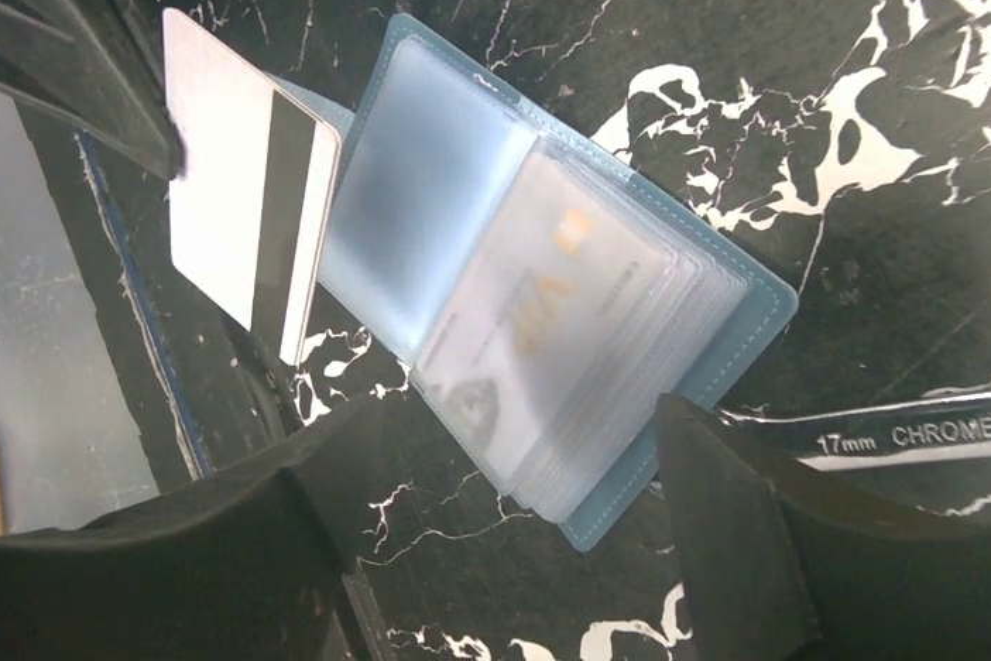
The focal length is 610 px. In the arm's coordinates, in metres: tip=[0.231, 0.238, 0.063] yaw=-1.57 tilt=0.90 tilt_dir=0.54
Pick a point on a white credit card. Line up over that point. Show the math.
White credit card: pixel (251, 188)
Where the gripper would land: (571, 384)
Gap right in the picture ≈ -0.061 m
Gap up in the picture ≈ 0.053 m
Picture right, in the arm's axes = (cos(yaw), sin(yaw)) = (cos(-1.57), sin(-1.57)) = (0.001, -1.000)
Picture up, in the arm's axes = (-sin(yaw), cos(yaw)) = (1.000, 0.001)
Move = gap right × picture right + gap up × picture up = -0.061 × (0.001, -1.000) + 0.053 × (1.000, 0.001) = (0.053, 0.061) m
Goal = tip + move = (0.231, 0.238) + (0.053, 0.061) = (0.284, 0.299) m
Distance to move = √(0.053² + 0.061²) = 0.081 m
Already lined up (within 0.02 m)? 0.081 ≥ 0.02, so no
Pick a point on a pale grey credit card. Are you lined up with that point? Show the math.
Pale grey credit card: pixel (562, 271)
Where the gripper would land: (571, 384)
Gap right in the picture ≈ -0.003 m
Gap up in the picture ≈ 0.032 m
Picture right, in the arm's axes = (cos(yaw), sin(yaw)) = (cos(-1.57), sin(-1.57)) = (0.001, -1.000)
Picture up, in the arm's axes = (-sin(yaw), cos(yaw)) = (1.000, 0.001)
Move = gap right × picture right + gap up × picture up = -0.003 × (0.001, -1.000) + 0.032 × (1.000, 0.001) = (0.032, 0.003) m
Goal = tip + move = (0.231, 0.238) + (0.032, 0.003) = (0.263, 0.241) m
Distance to move = √(0.032² + 0.003²) = 0.032 m
Lined up (within 0.02 m)? 0.032 ≥ 0.02, so no
